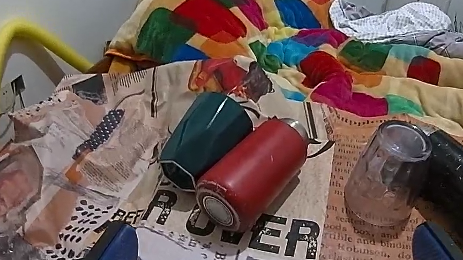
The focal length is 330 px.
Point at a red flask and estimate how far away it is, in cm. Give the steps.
Pixel: (252, 171)
Opposite edges: (231, 149), (279, 194)
Size in the image = sqrt((279 - 231)**2 + (194 - 149)**2) = 66 px
True size ~ 5.9 cm
Distance from the camera = focal length * true size / size in the image = 330 * 5.9 / 66 = 29.5 cm
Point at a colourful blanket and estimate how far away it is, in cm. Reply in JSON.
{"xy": [274, 27], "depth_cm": 92.3}
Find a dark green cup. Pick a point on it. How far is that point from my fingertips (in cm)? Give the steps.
Where the fingertips would meet: pixel (274, 217), depth ~ 13.1 cm
Dark green cup: pixel (204, 138), depth ~ 30.0 cm
Forward = object depth - fingertip depth = 30.0 - 13.1 = 16.9 cm
Right of the fingertips ~ -6.4 cm
Down from the fingertips ~ -2.8 cm
Straight-line distance = sqrt(forward**2 + right**2 + down**2) = sqrt(16.9**2 + (-6.4)**2 + (-2.8)**2) = 18.3 cm
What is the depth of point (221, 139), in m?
0.305
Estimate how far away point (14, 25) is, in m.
0.879
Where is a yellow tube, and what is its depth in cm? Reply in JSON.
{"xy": [1, 65], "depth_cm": 84.8}
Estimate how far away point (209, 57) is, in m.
0.638
